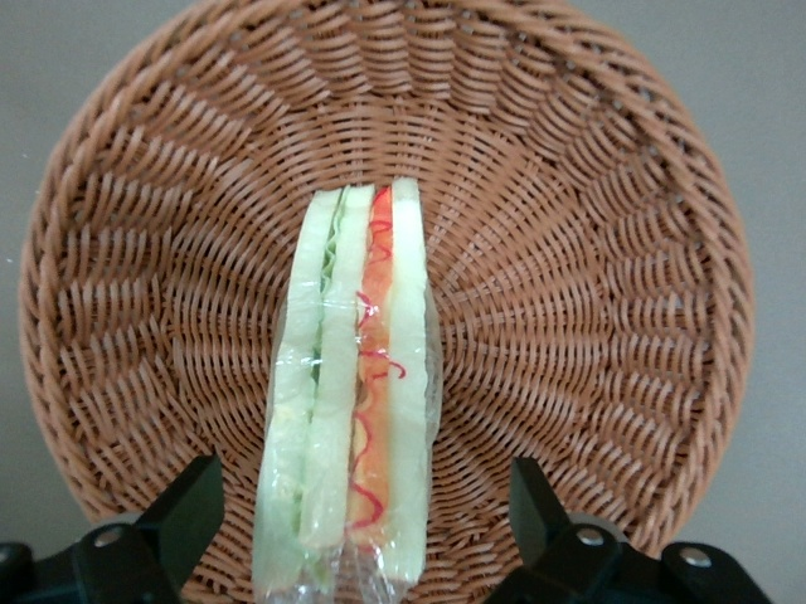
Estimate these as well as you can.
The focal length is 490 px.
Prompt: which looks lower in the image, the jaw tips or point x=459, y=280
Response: the jaw tips

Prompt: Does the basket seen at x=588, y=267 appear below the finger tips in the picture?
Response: no

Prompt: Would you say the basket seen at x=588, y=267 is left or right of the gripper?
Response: right

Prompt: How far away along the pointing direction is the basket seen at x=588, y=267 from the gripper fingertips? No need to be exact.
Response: 8 centimetres

